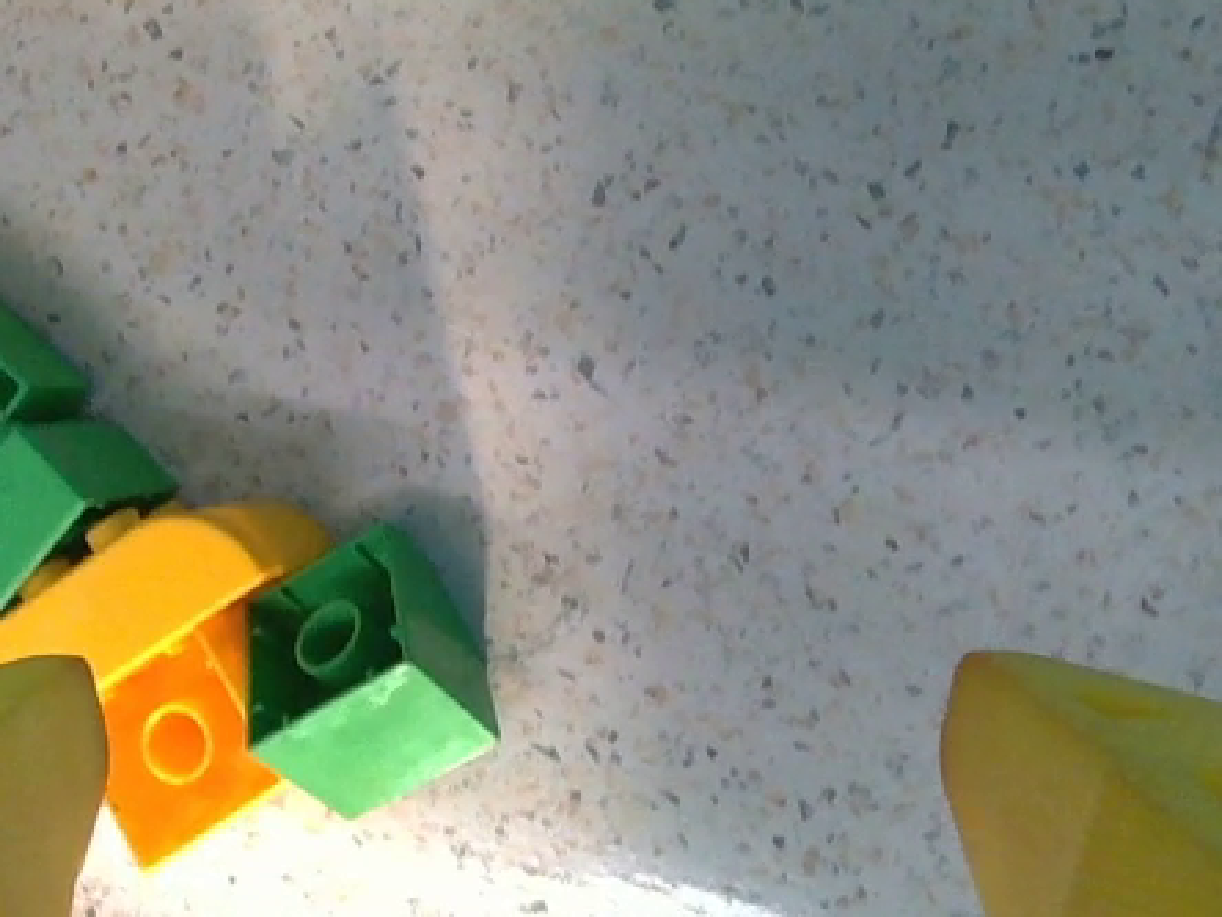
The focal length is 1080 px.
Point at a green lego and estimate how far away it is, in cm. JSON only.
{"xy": [370, 673], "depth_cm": 16.8}
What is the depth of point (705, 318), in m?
0.191
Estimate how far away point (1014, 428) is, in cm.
17.9
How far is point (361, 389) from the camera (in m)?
0.203
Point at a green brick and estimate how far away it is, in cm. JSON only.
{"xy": [45, 480], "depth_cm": 18.0}
